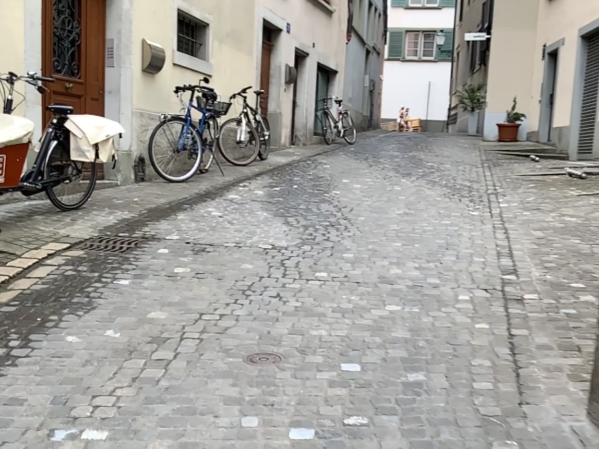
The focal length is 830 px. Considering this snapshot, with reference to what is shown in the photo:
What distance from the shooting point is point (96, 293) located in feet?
15.9

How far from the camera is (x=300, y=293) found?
492cm

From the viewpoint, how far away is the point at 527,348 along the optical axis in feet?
13.2

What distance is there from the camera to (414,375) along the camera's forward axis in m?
3.63

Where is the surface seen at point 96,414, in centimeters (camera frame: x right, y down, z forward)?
(-79, 74, 323)

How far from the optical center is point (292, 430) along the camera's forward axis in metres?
3.09

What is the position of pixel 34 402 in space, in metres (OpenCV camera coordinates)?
(-1.07, 0.72, 3.34)

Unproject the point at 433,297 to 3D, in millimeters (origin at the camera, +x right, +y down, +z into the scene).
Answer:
(791, 431, 4891)

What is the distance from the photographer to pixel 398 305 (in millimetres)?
4709

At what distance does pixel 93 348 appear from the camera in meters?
3.96

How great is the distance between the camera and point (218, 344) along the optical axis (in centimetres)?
402

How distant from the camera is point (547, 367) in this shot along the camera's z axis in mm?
3744
